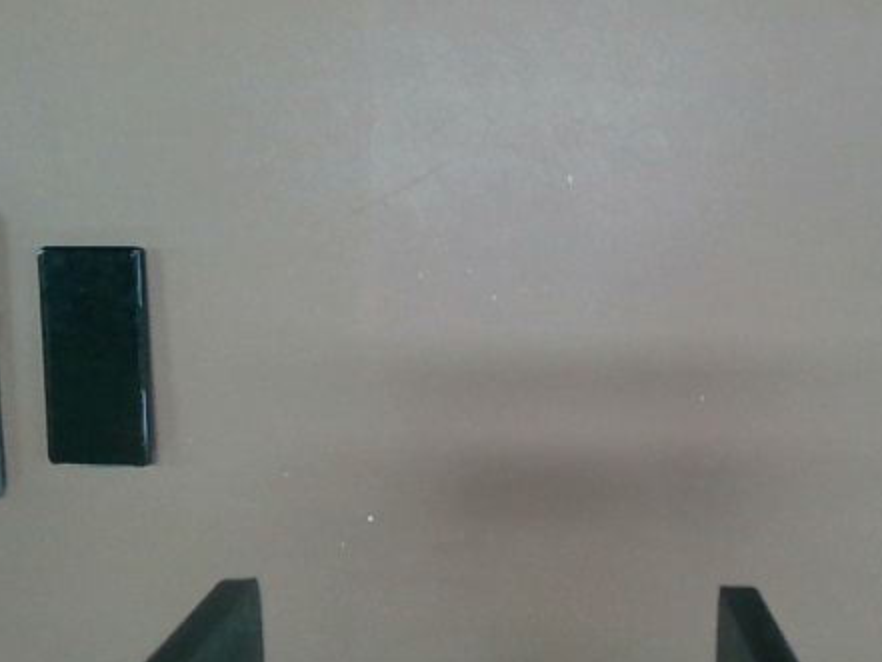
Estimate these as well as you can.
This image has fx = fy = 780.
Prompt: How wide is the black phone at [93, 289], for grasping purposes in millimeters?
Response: 75 millimetres

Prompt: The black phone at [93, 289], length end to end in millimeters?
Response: 155 millimetres

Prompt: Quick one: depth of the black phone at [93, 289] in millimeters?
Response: 538 millimetres

